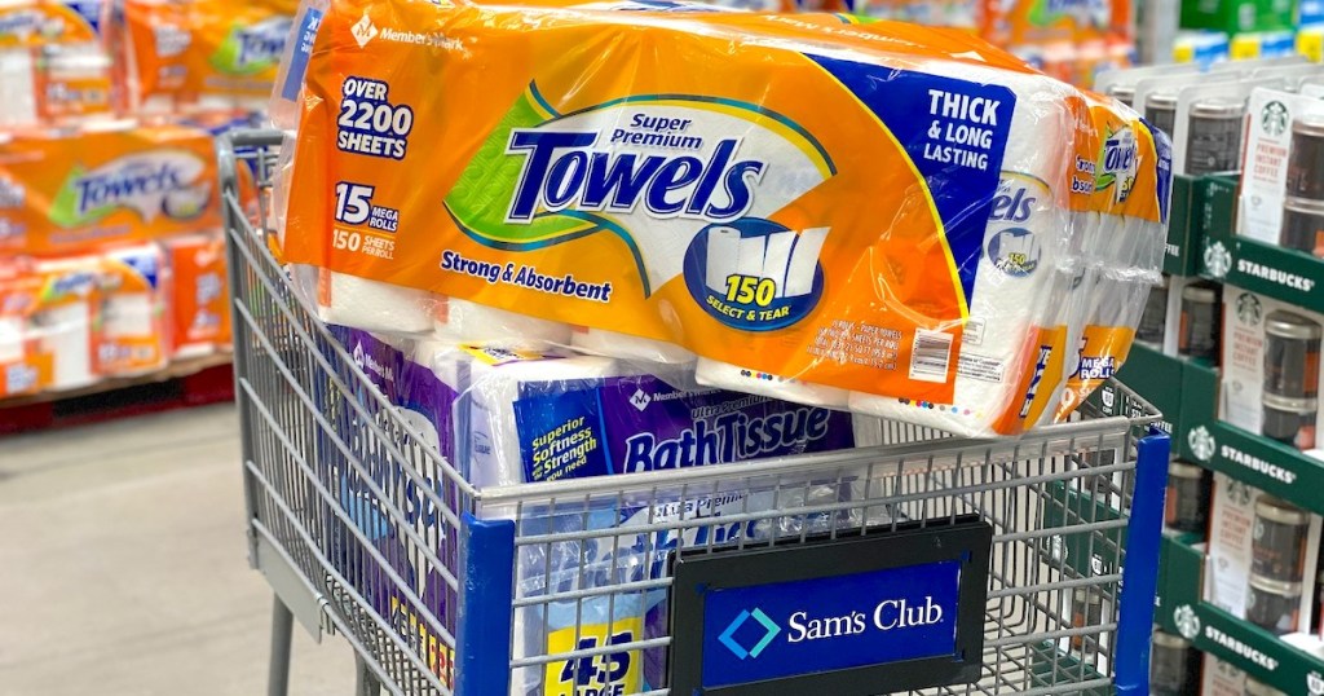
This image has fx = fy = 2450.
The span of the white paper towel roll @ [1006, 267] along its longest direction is 0.28 m.
